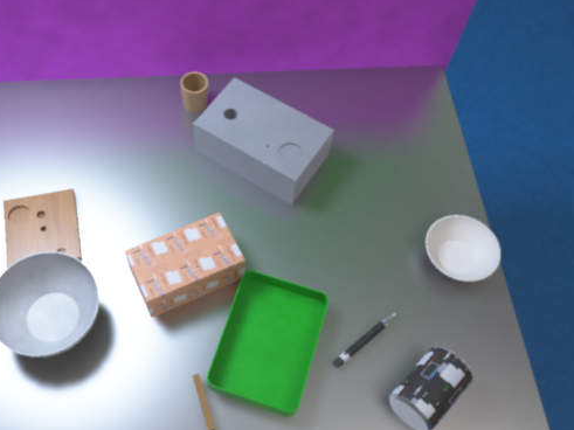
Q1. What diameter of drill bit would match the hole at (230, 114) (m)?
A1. 0.025

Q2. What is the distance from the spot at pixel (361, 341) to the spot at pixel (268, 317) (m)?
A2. 0.153

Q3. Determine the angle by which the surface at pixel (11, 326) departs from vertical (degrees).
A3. 40

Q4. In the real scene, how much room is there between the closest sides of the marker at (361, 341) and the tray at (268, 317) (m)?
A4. 0.032

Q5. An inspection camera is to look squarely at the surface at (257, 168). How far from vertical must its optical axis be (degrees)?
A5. 90

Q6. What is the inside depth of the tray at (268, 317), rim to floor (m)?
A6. 0.033

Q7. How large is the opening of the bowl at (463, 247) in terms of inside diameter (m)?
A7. 0.118

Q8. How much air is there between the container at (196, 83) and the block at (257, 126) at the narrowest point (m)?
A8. 0.037

